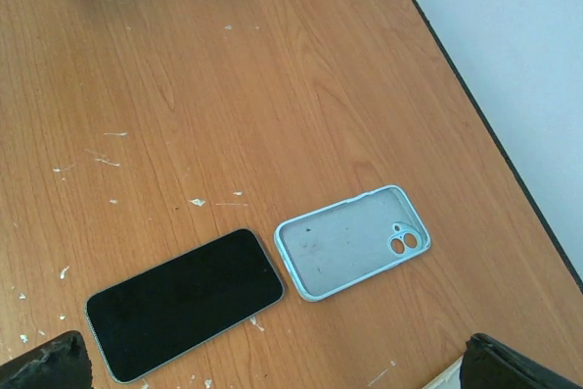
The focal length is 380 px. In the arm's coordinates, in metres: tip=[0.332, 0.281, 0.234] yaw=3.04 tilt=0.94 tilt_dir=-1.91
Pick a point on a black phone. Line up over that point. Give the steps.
Black phone: at (156, 316)
Spot straight below the gripper: (187, 373)
Gap right in the picture ~ -0.028 m
Gap up in the picture ~ 0.040 m
Picture right, in the arm's axes = (cos(yaw), sin(yaw)) = (cos(3.04), sin(3.04)) = (-0.995, 0.101)
Picture up, in the arm's axes = (-sin(yaw), cos(yaw)) = (-0.101, -0.995)
Move = gap right * picture right + gap up * picture up = -0.028 * (-0.995, 0.101) + 0.040 * (-0.101, -0.995) = (0.024, -0.043) m
Goal = tip + move = (0.332, 0.281) + (0.024, -0.043) = (0.356, 0.238) m
Length of the move = sqrt(0.024**2 + (-0.043)**2) = 0.049 m
Lined up already (within 0.02 m)? 0.049 >= 0.02, so no
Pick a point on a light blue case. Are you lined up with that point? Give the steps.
Light blue case: at (334, 247)
Spot straight below the gripper: (187, 373)
Gap right in the picture ~ 0.124 m
Gap up in the picture ~ 0.110 m
Picture right, in the arm's axes = (cos(yaw), sin(yaw)) = (cos(3.04), sin(3.04)) = (-0.995, 0.101)
Picture up, in the arm's axes = (-sin(yaw), cos(yaw)) = (-0.101, -0.995)
Move = gap right * picture right + gap up * picture up = 0.124 * (-0.995, 0.101) + 0.110 * (-0.101, -0.995) = (-0.134, -0.097) m
Goal = tip + move = (0.332, 0.281) + (-0.134, -0.097) = (0.198, 0.184) m
Length of the move = sqrt((-0.134)**2 + (-0.097)**2) = 0.165 m
Lined up (within 0.02 m)? 0.165 >= 0.02, so no
